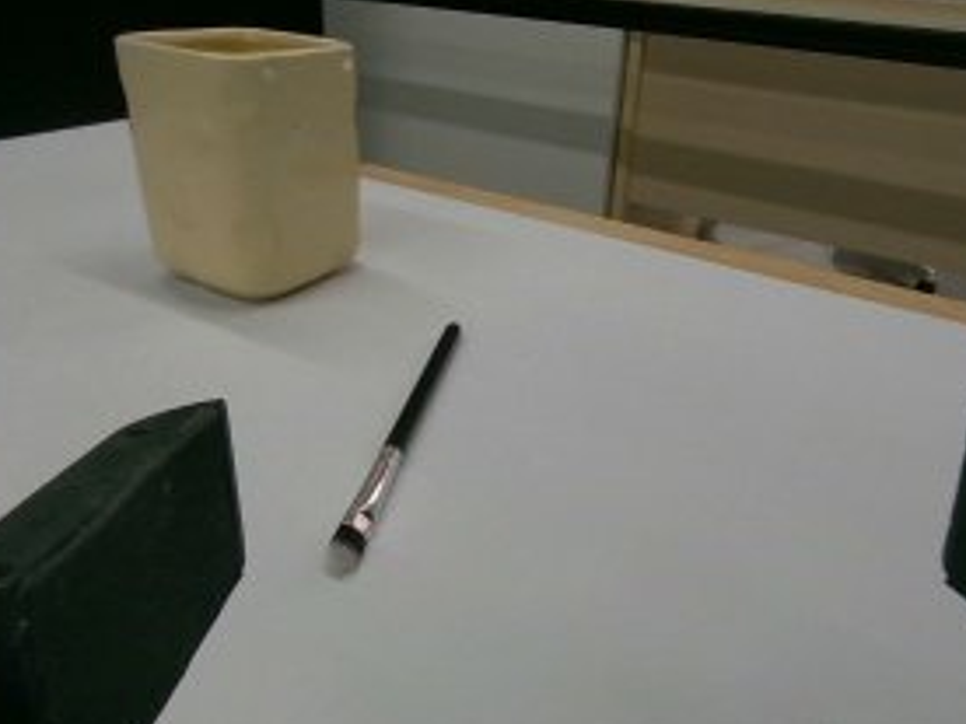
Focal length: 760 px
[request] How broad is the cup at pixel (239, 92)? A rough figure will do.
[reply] about 10 centimeters
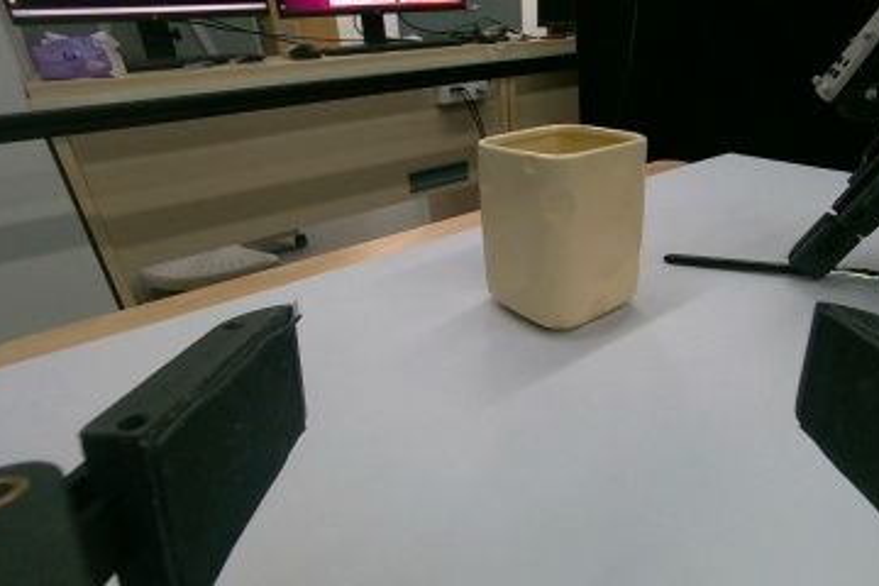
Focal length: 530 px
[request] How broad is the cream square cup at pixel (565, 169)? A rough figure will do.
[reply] about 10 centimeters
